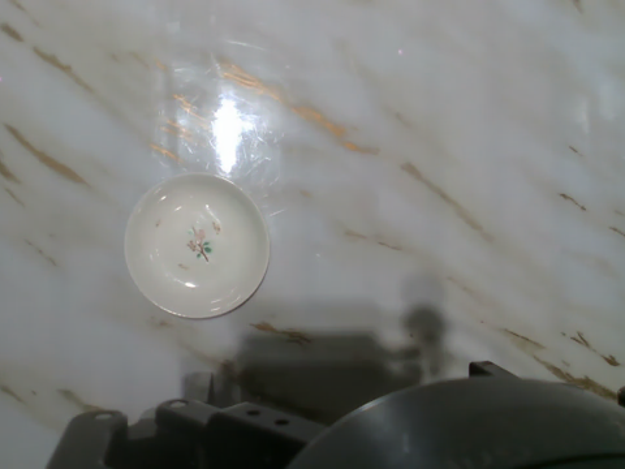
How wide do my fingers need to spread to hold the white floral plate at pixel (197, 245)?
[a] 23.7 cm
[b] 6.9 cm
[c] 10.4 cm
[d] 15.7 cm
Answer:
c
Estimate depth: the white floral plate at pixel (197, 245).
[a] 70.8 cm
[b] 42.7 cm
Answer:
b
